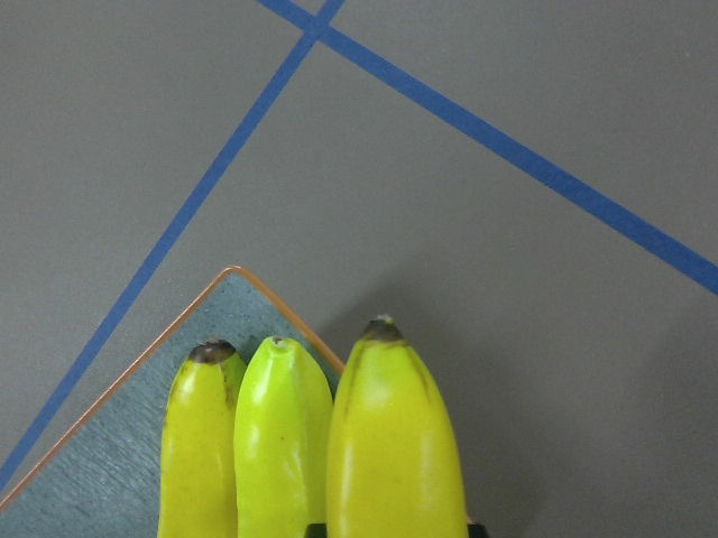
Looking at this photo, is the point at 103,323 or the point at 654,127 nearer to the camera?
the point at 654,127

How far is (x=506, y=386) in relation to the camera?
240mm

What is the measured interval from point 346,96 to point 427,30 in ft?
0.178

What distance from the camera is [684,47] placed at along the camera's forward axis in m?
0.231

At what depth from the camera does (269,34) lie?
303 millimetres

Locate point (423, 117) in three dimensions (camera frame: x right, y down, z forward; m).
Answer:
(0.033, -0.079, 0.267)

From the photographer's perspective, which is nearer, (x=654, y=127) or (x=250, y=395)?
(x=250, y=395)

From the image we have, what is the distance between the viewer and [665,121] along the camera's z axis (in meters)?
0.230

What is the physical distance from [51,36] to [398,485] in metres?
0.389

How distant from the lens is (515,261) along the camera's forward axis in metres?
0.245

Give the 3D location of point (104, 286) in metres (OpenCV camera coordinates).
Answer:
(-0.158, 0.009, 0.323)

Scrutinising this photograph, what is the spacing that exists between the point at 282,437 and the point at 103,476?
0.387 feet

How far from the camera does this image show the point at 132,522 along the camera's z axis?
0.785 feet

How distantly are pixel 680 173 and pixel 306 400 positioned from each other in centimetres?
18.6

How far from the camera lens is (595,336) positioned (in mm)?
230

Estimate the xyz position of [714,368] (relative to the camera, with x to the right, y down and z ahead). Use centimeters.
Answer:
(14.7, 4.0, 21.4)

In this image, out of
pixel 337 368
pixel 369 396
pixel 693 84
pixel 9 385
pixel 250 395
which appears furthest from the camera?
pixel 9 385

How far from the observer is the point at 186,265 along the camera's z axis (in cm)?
30.5

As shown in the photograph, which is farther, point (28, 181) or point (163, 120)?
point (28, 181)

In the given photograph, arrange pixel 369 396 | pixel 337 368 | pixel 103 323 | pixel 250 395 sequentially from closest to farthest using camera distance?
pixel 369 396 → pixel 250 395 → pixel 337 368 → pixel 103 323

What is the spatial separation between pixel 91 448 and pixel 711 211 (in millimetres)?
296

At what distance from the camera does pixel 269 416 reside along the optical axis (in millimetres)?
181

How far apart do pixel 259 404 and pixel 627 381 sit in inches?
6.15
